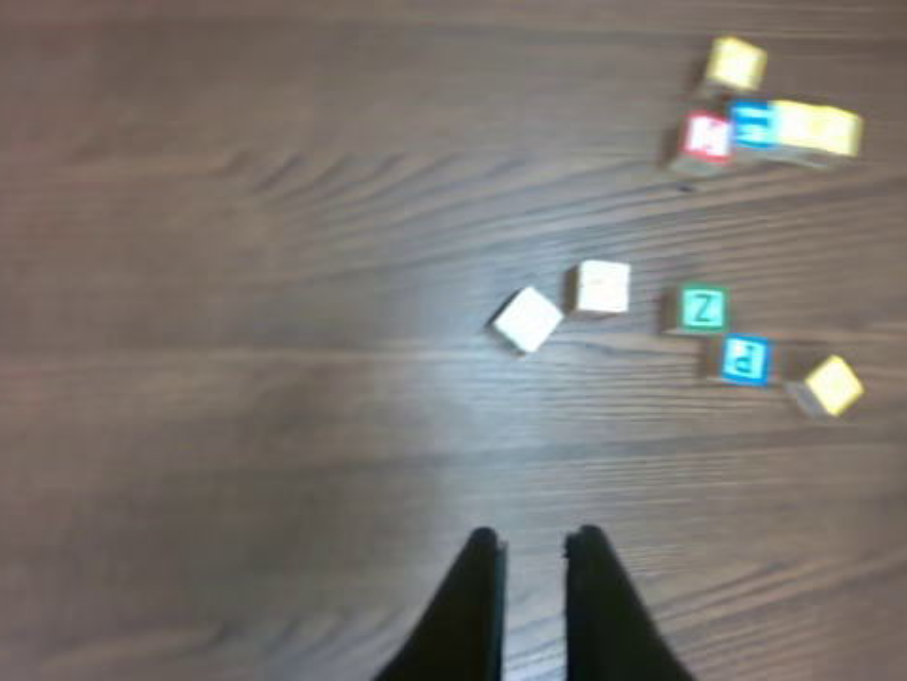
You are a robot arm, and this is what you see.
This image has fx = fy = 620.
How far is it from the fingertips to the yellow block located at (834,384), in cm? Digits only.
Answer:
37.2
